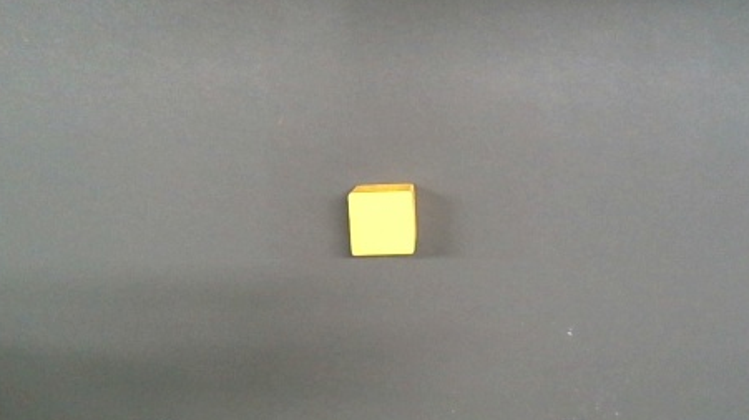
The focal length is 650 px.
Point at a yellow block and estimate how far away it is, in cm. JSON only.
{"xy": [381, 208], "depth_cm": 50.1}
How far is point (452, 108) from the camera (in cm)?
53.6
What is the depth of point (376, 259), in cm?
55.9
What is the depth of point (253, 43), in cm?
53.6
